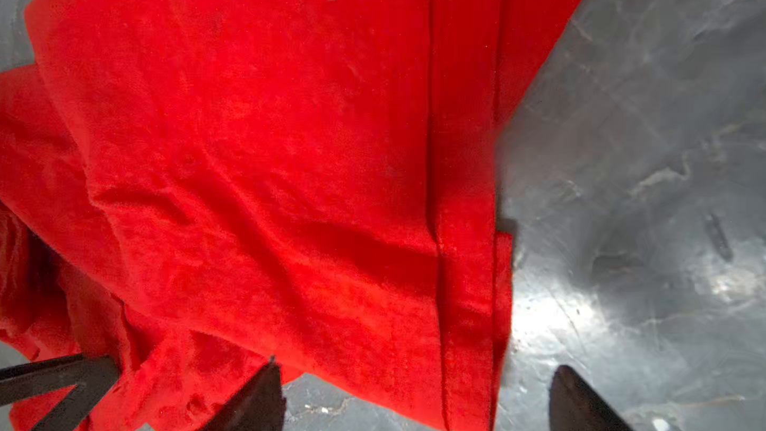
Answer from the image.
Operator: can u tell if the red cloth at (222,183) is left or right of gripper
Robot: left
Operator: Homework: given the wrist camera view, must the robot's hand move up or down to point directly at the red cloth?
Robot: up
